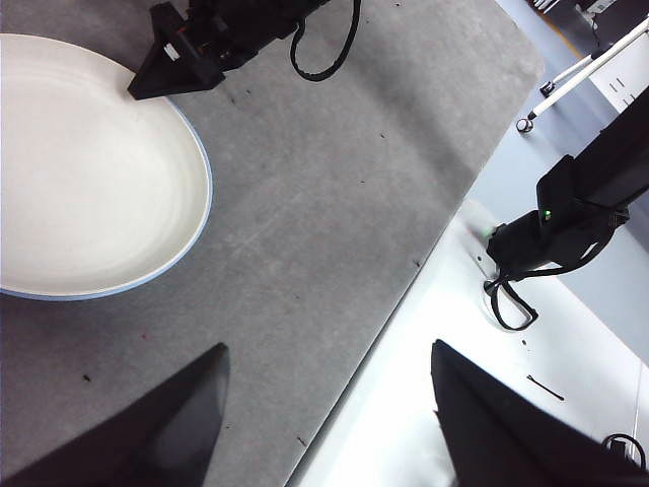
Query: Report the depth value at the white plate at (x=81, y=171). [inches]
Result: The white plate at (x=81, y=171) sits about 13.3 inches away.
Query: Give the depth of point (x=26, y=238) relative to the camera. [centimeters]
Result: Roughly 30.3 centimeters.
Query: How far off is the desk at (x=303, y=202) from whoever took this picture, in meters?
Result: It's roughly 0.443 meters from the lens.
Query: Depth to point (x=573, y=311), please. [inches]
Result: 23.2 inches or so.
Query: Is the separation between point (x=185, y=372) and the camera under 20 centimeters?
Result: yes
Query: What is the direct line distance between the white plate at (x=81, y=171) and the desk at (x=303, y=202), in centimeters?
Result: About 18.8 centimeters apart.
